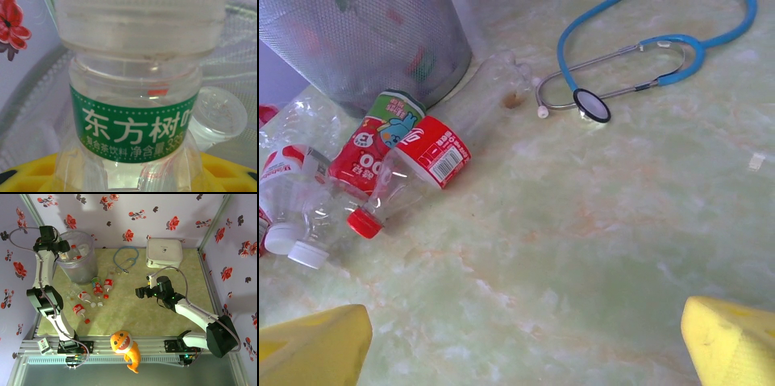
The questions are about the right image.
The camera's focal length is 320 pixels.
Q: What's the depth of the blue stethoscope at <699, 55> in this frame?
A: 13 in.
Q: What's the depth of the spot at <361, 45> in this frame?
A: 13 in.
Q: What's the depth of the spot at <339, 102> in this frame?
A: 16 in.
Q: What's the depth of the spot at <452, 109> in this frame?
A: 15 in.
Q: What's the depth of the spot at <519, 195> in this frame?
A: 12 in.
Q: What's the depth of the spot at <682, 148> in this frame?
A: 11 in.
